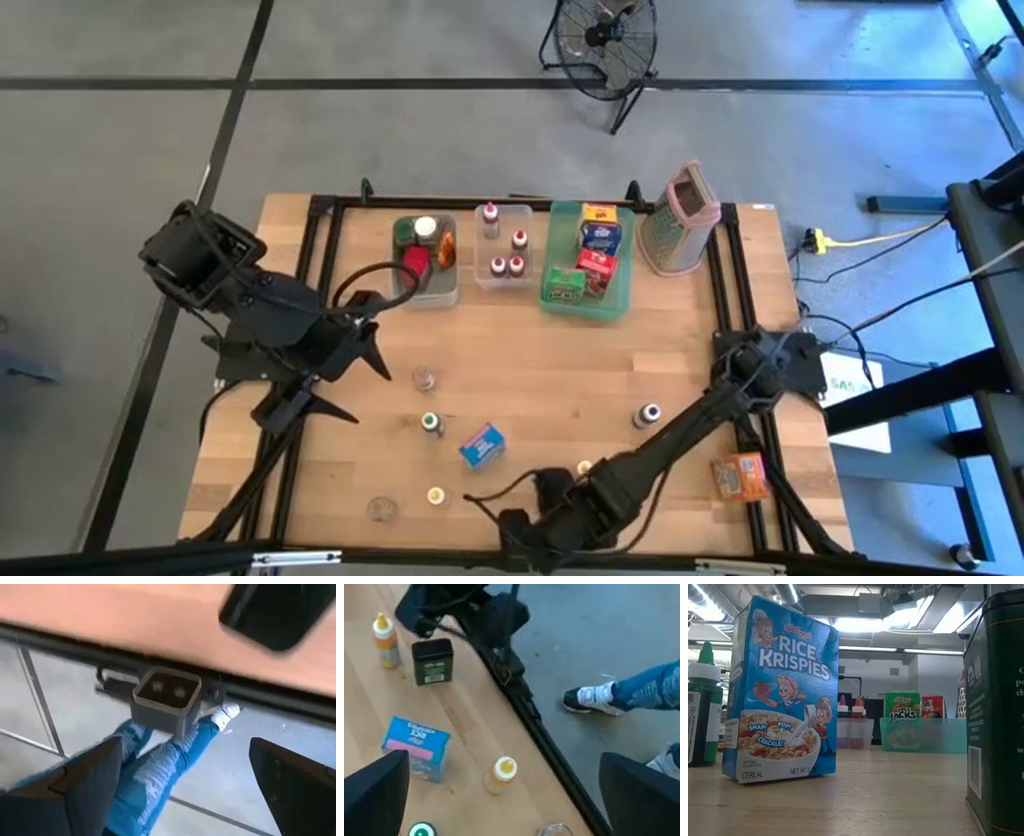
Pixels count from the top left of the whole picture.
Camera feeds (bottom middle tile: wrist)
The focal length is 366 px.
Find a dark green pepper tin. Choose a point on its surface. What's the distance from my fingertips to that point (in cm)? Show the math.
Where the fingertips would meet: pixel (502, 767), depth ≈ 11.0 cm
Dark green pepper tin: pixel (433, 662), depth ≈ 52.5 cm
Forward = object depth - fingertip depth = 52.5 - 11.0 = 41.5 cm
Right of the fingertips ≈ -6.1 cm
Down from the fingertips ≈ -7.9 cm
Distance = √(forward² + right² + down²) = √(41.5² + (-6.1)² + (-7.9)²) = 42.7 cm
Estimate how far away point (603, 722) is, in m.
1.505
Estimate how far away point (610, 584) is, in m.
1.801
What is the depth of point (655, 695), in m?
1.097
